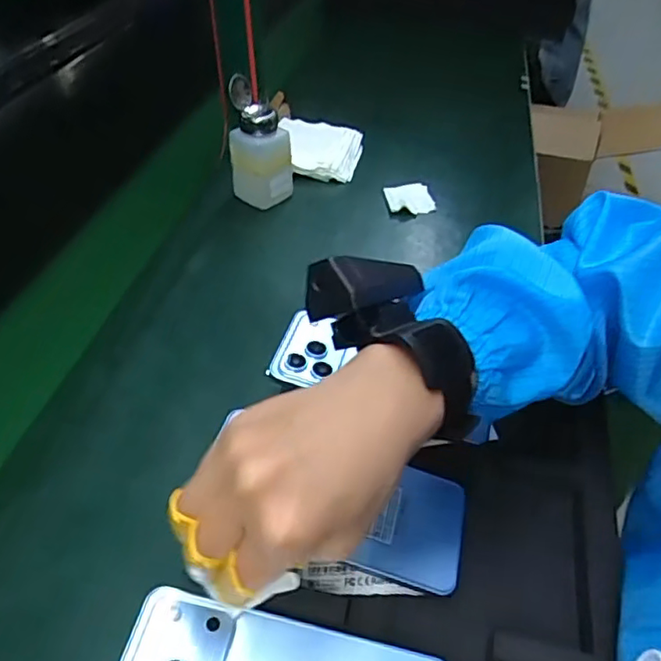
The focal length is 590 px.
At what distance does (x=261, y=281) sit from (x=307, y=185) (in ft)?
0.578

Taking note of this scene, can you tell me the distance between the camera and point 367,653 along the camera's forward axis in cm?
30.6

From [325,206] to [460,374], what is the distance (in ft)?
1.394

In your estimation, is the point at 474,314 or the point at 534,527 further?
the point at 534,527

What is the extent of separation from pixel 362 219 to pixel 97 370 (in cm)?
32.0

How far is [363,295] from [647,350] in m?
0.150

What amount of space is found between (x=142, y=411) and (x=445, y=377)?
10.71 inches

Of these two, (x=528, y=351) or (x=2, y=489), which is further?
(x=2, y=489)

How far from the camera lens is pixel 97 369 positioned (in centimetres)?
48.4

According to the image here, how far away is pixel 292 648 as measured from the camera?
0.992 ft

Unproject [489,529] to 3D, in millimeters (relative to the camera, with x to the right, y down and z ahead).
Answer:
(99, 124, 365)

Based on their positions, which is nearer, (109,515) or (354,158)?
(109,515)

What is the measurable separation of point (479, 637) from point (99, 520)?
248mm

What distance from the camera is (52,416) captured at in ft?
1.468

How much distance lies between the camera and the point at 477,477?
385mm

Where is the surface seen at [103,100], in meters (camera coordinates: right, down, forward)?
(-0.565, -0.573, 1.493)

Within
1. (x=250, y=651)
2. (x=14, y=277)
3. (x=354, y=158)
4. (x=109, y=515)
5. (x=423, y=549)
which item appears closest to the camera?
(x=250, y=651)

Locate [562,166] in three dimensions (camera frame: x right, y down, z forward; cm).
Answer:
(59.5, -42.1, 151.3)

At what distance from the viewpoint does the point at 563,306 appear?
1.003ft

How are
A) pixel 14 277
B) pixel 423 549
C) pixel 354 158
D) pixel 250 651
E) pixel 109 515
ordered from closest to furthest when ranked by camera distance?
pixel 250 651, pixel 423 549, pixel 109 515, pixel 354 158, pixel 14 277

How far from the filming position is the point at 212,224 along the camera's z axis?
665mm

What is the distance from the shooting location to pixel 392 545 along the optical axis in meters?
0.349

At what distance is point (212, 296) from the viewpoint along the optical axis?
566 mm
